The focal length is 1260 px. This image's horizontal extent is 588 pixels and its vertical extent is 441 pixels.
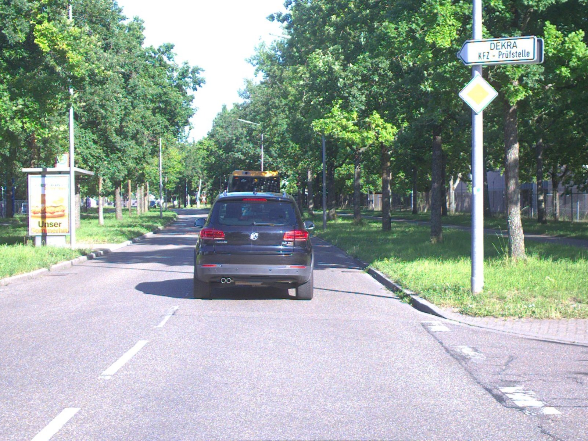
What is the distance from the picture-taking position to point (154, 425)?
857 centimetres

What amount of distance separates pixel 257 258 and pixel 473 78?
243 inches

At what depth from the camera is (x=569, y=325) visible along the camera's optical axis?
1575 centimetres

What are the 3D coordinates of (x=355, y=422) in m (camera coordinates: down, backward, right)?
(1.39, -8.73, 0.43)

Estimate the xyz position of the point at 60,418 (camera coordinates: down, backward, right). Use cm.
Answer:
(137, -886, -164)

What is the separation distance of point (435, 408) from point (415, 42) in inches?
567

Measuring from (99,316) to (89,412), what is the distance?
26.0 feet

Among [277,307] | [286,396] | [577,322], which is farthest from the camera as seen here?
[277,307]

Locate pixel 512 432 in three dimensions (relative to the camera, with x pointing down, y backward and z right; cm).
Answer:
(141, -843, 146)

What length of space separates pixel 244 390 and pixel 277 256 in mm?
8033

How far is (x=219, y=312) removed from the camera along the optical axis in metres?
17.2

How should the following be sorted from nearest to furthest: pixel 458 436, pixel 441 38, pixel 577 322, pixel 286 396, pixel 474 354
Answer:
1. pixel 458 436
2. pixel 286 396
3. pixel 474 354
4. pixel 577 322
5. pixel 441 38

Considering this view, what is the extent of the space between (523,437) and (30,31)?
2153cm

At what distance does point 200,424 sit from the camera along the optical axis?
28.4ft

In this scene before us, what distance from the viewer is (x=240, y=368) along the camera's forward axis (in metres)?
11.5

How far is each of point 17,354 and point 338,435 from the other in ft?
17.5

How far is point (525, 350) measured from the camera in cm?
1320

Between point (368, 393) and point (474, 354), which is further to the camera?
point (474, 354)

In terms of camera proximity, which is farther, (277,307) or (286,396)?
(277,307)

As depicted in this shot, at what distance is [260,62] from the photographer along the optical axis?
61.4 metres

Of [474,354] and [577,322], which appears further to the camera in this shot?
[577,322]

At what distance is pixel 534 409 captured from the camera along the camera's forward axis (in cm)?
937

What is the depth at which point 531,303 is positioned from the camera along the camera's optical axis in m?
17.5
